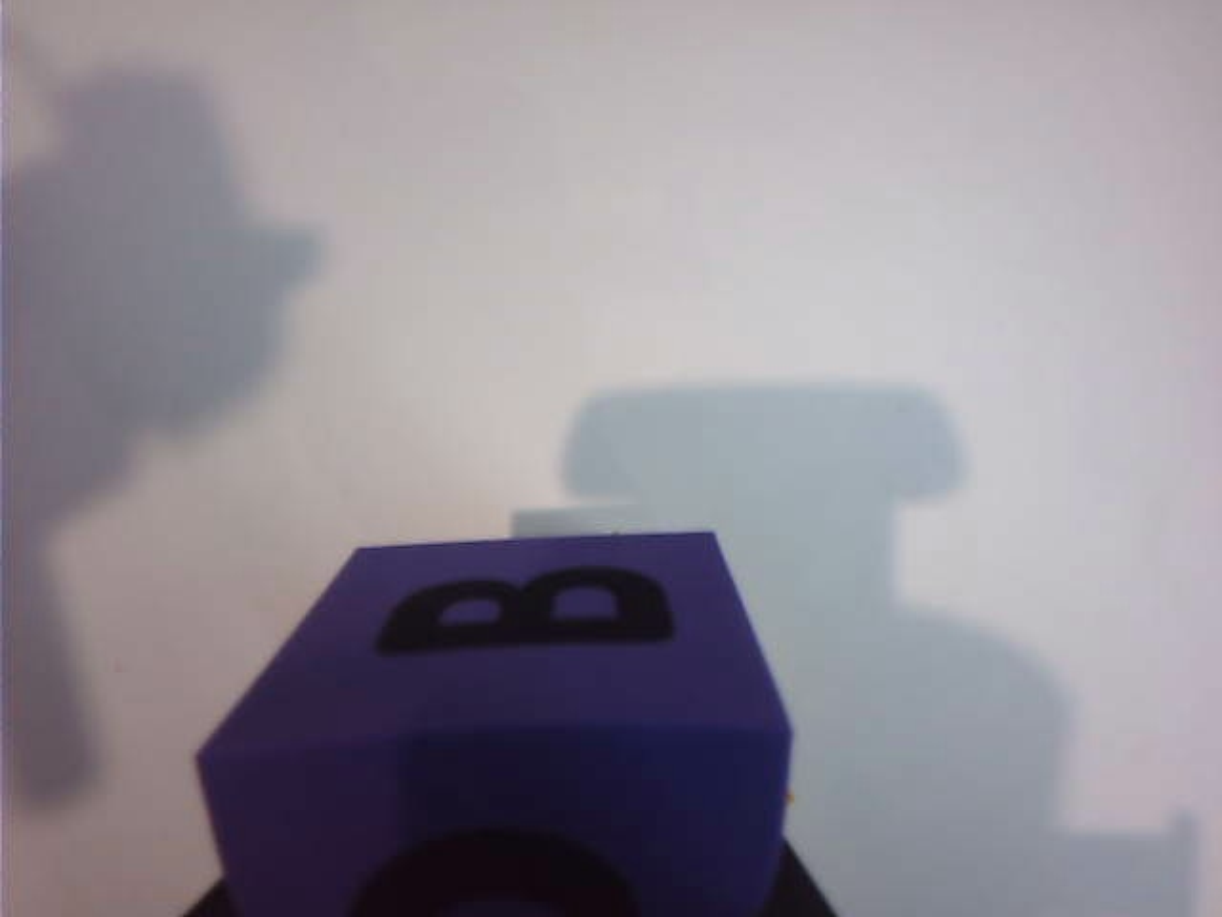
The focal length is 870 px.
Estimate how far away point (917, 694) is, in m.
0.18
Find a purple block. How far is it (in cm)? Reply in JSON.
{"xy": [505, 736], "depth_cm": 7.9}
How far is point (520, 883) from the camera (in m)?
0.08
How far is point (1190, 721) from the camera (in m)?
0.17
